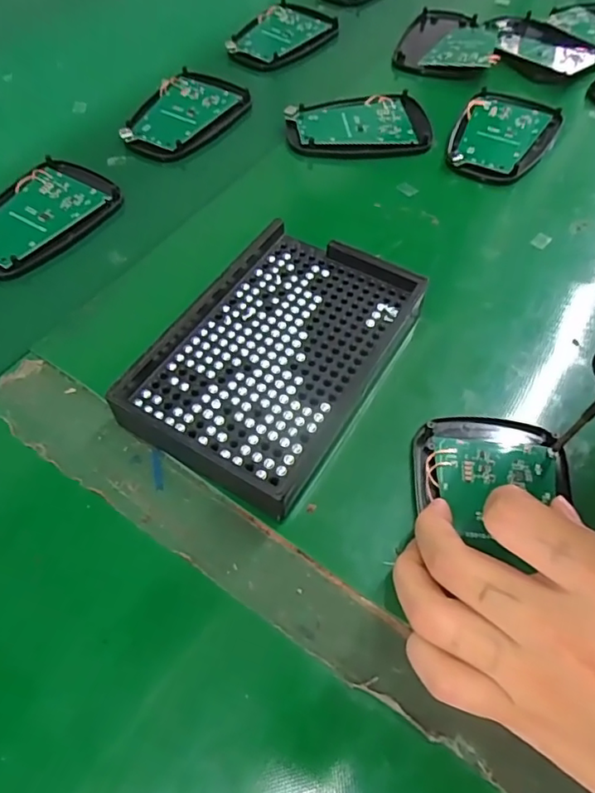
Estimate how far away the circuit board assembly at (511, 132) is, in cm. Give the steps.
Edges: (454, 125), (545, 152)
Actual span ≈ 6.4 cm
Apparent span = sqrt((545 - 454)^2 + (152 - 125)^2) = 95 px
Focal length ≈ 550 px
Distance = focal length * actual span / apparent span = 550 * 6.4 / 95 = 37.1 cm
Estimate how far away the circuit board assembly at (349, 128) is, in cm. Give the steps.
Edges: (286, 139), (429, 121)
Actual span ≈ 9.8 cm
Apparent span = sqrt((429 - 286)^2 + (139 - 121)^2) = 144 px
Distance = focal length * actual span / apparent span = 550 * 9.8 / 144 = 37.4 cm
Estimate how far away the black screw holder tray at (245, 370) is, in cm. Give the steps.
Edges: (339, 242), (190, 470)
Actual span ≈ 12.9 cm
Apparent span = sqrt((339 - 190)^2 + (470 - 242)^2) = 272 px
Distance = focal length * actual span / apparent span = 550 * 12.9 / 272 = 26.1 cm
